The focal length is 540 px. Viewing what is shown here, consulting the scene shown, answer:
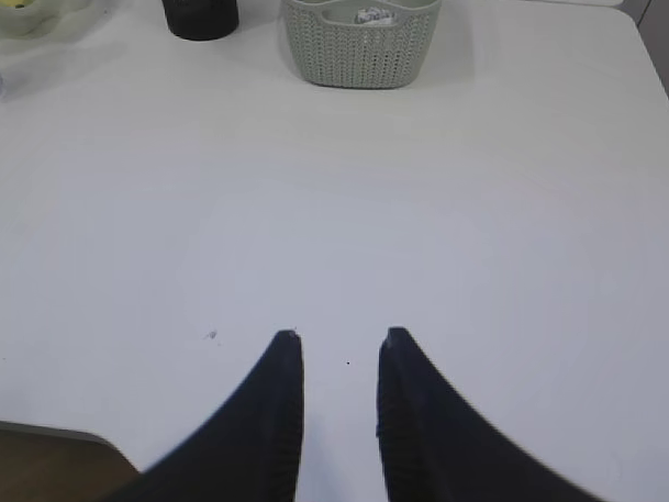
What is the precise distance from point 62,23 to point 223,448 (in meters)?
0.668

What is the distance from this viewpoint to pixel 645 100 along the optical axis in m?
0.539

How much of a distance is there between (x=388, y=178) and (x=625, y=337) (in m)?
0.218

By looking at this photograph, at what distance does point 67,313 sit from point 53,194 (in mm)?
120

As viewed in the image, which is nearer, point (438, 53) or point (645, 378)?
point (645, 378)

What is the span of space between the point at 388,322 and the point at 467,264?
0.268ft

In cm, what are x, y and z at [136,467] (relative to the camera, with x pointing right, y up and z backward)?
(-11.6, -12.7, -32.6)

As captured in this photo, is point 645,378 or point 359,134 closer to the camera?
point 645,378

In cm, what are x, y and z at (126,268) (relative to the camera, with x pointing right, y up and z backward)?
(-15.5, -1.3, -40.8)

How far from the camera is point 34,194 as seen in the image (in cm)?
45.0

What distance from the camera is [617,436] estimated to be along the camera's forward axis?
1.111ft

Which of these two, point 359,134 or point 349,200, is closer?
point 349,200

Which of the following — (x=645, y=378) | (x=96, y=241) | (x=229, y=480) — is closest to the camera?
(x=229, y=480)

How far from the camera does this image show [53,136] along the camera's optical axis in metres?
0.492

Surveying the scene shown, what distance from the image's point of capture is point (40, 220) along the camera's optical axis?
1.424ft

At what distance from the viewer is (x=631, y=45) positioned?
598mm

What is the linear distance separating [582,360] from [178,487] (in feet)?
1.174

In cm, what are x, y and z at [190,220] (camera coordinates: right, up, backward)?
(-11.6, 2.5, -43.6)

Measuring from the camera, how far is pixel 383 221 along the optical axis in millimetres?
439

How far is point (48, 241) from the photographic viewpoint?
0.422 m

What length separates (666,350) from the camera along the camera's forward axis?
0.374 meters

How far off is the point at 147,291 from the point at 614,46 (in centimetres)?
55.5

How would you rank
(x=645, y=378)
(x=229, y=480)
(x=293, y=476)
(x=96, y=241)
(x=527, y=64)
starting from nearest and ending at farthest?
(x=229, y=480)
(x=293, y=476)
(x=645, y=378)
(x=96, y=241)
(x=527, y=64)
